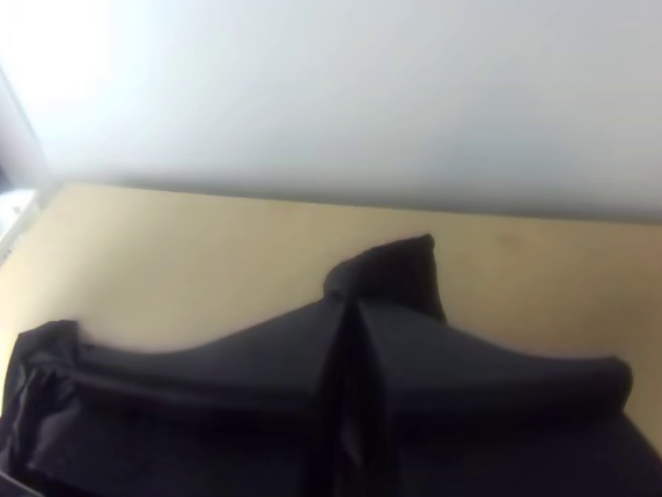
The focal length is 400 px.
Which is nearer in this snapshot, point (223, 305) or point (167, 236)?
point (223, 305)

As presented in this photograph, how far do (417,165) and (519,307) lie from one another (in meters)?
0.289

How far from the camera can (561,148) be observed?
48.5 centimetres

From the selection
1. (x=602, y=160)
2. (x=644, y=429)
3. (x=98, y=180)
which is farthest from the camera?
(x=98, y=180)

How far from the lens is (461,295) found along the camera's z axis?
41.6 cm

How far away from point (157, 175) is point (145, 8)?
1.292 ft

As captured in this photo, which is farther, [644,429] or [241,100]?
[241,100]

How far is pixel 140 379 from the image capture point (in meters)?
0.041

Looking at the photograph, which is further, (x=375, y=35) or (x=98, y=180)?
(x=98, y=180)

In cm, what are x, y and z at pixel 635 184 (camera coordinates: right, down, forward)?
(47.2, -8.3, 47.9)

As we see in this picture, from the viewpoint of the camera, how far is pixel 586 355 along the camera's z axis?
0.332m

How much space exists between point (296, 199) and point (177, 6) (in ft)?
1.332

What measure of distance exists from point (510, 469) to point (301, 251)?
0.475m

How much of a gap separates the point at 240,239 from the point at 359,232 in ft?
0.543

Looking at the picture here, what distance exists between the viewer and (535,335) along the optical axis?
14.30 inches

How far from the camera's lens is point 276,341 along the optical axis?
0.208 ft

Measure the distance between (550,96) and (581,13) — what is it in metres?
0.125

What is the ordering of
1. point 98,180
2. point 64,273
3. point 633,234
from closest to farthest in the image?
1. point 633,234
2. point 64,273
3. point 98,180

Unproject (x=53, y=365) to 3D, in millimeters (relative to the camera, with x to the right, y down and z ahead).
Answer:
(-383, 175, 436)

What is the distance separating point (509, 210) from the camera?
1.964 ft

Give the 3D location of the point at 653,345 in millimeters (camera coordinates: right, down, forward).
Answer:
(335, 118, 310)

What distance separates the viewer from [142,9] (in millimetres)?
513

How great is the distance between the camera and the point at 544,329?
36.5cm
